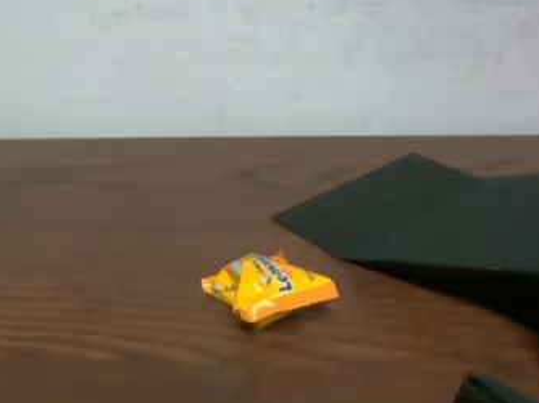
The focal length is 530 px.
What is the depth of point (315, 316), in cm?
35.1
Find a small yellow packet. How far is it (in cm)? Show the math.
Position in the image: (260, 286)
Edge pixels: (256, 254), (280, 316)
Span in pixels = √((280 − 256)² + (316 − 254)²) = 66 px
True span ≈ 4.4 cm
Distance from the camera = focal length × true span / span in pixels = 530 × 4.4 / 66 = 35.3 cm
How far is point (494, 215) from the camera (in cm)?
39.8
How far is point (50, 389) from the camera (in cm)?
31.0
